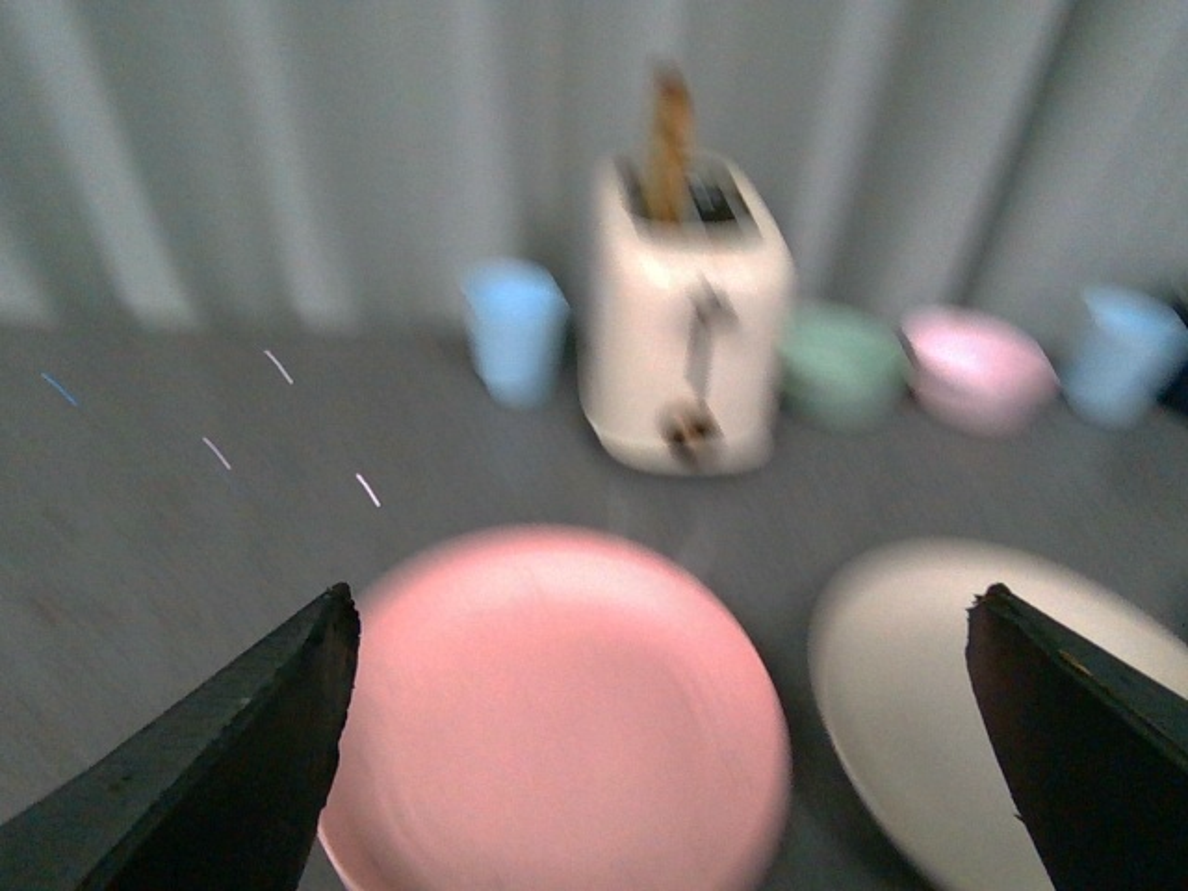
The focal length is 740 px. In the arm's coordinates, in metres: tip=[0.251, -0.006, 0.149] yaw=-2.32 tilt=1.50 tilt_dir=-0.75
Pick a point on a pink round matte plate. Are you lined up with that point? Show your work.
Pink round matte plate: at (567, 719)
Spot straight below the gripper: below the image
Gap right in the image ≈ -0.012 m
Gap up in the image ≈ 0.170 m
Image right, in the arm's axes = (cos(yaw), sin(yaw)) = (cos(-2.32), sin(-2.32)) = (-0.681, -0.732)
Image up, in the arm's axes = (-sin(yaw), cos(yaw)) = (0.732, -0.681)
Move = gap right · image right + gap up · image up = -0.012 · (-0.681, -0.732) + 0.170 · (0.732, -0.681) = (0.133, -0.107) m
New position = tip + move = (0.251, -0.006) + (0.133, -0.107) = (0.384, -0.113) m
Length of the move = √(0.133² + (-0.107)²) = 0.171 m
Lined up (within 0.02 m)? 0.171 ≥ 0.02, so no
